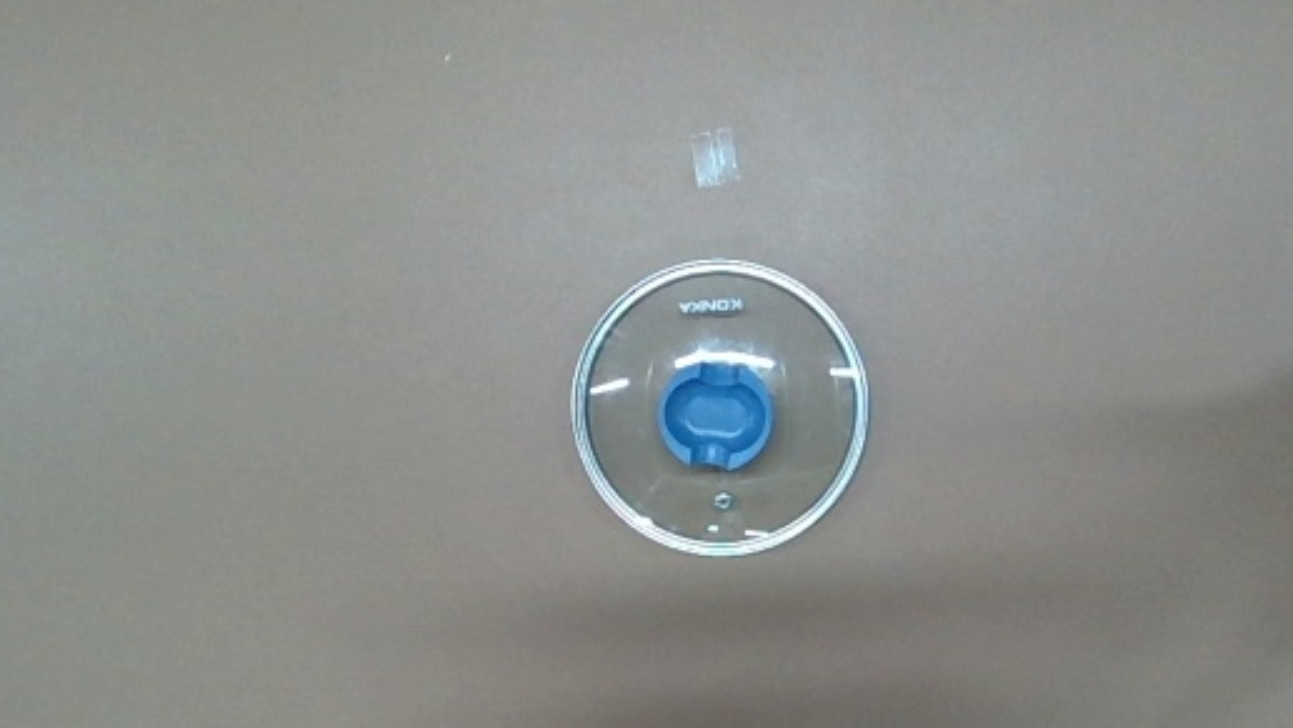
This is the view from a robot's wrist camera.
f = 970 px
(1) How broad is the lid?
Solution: Approx. 170mm.
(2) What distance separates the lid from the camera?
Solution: Approx. 529mm.
